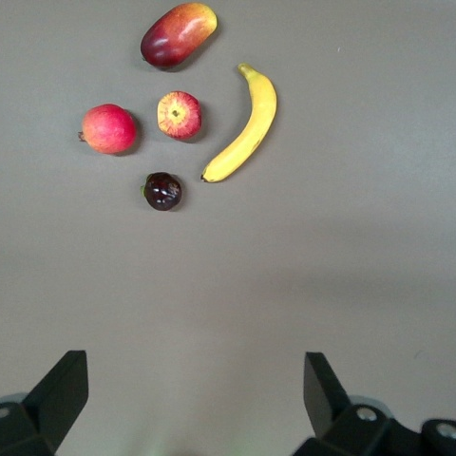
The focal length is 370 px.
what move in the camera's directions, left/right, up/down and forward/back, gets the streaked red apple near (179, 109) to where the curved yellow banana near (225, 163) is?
6.8 centimeters right, 7.3 centimeters down, 3.3 centimeters forward
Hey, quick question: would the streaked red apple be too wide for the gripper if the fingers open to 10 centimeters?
no
